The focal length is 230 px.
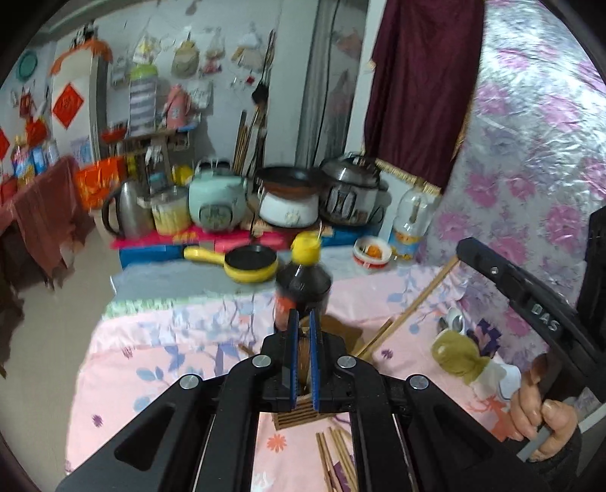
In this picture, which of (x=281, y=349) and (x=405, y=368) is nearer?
(x=281, y=349)

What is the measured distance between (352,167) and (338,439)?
2.797ft

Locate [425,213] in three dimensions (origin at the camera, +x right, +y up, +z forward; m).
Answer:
(0.394, 0.145, 0.678)

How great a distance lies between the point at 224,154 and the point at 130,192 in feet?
5.245

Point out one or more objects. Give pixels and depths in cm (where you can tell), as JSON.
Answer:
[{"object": "low bench", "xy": [242, 238]}, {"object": "dark sauce bottle", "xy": [303, 291], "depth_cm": 28.0}, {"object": "holder", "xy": [299, 414], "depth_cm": 27.9}]

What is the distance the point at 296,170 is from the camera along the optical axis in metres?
0.880

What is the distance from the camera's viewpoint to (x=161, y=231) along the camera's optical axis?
761mm

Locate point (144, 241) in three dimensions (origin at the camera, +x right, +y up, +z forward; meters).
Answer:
(-0.599, 0.062, 0.724)

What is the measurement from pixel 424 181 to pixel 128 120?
2.031 m

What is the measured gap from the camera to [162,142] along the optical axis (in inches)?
55.77

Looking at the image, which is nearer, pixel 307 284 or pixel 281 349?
pixel 281 349

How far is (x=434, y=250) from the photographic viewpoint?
0.700 metres

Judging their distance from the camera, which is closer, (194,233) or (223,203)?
(223,203)

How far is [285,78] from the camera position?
156.2 cm

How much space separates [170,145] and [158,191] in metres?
1.178

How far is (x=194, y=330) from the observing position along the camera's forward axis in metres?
0.433

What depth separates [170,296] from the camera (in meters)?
0.530

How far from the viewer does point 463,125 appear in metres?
0.467
